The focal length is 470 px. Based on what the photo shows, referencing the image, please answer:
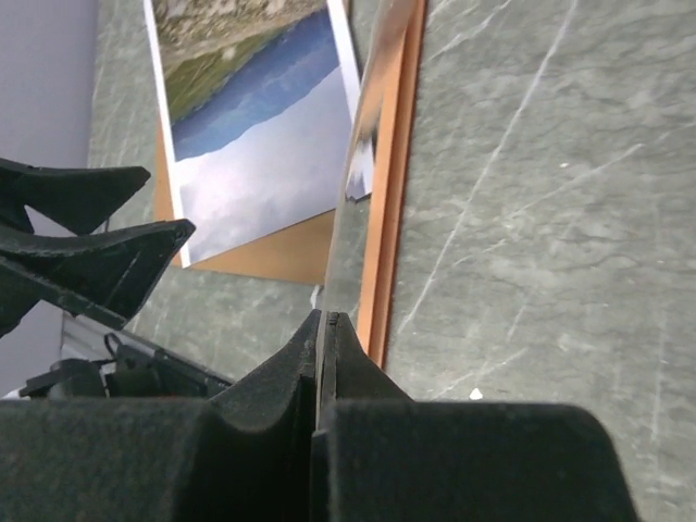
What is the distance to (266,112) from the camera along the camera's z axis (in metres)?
0.495

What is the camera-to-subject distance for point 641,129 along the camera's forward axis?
29.9 cm

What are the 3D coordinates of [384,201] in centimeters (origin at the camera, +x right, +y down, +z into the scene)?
(3.0, -4.9, 39.3)

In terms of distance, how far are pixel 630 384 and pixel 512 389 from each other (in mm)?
77

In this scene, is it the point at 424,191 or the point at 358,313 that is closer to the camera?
the point at 424,191

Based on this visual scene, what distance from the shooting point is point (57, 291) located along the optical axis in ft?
0.919

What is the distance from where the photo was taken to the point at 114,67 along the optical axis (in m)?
0.697

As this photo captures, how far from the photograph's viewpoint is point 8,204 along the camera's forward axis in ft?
1.061

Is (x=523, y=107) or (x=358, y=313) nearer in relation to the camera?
(x=523, y=107)

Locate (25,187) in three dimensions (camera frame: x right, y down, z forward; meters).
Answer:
(-0.234, -0.053, 0.338)

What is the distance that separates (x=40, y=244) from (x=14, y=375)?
0.635 m

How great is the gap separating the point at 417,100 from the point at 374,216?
104mm

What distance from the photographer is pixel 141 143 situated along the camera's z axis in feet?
2.135

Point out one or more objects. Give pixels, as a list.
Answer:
- clear pane (356, 186)

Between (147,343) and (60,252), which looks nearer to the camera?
(60,252)

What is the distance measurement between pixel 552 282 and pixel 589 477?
32.7cm

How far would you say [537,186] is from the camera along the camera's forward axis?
33.7 cm

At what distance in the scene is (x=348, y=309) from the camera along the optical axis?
438mm
